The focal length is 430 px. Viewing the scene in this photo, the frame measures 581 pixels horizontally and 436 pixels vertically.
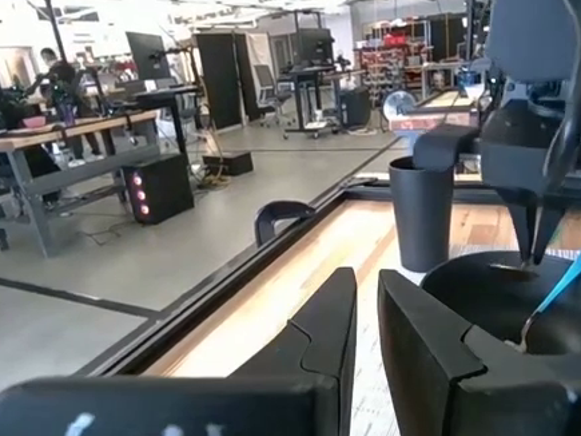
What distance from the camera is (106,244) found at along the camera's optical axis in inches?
137.30

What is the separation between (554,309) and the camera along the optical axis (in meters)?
0.339

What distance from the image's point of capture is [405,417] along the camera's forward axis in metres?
0.081

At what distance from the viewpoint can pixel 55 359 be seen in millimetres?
2123

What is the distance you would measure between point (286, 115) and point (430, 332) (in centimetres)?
588.2

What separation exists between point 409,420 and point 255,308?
1.495 ft

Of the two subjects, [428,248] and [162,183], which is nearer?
[428,248]

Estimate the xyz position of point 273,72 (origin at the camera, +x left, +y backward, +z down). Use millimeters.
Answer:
(205, -5464, -1818)

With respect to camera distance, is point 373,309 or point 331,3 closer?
point 373,309

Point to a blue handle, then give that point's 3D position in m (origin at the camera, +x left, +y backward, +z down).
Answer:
[566, 278], at (-0.223, -0.327, 0.049)

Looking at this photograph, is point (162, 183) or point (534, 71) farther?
point (162, 183)

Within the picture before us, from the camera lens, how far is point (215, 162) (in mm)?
4845

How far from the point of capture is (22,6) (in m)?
4.213

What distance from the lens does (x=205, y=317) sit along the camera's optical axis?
0.514 metres

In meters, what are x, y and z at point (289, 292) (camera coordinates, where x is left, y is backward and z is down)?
(0.000, -0.549, 0.093)

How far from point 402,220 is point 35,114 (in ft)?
11.572

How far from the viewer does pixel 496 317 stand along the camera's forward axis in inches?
14.60

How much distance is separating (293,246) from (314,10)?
17.060 feet
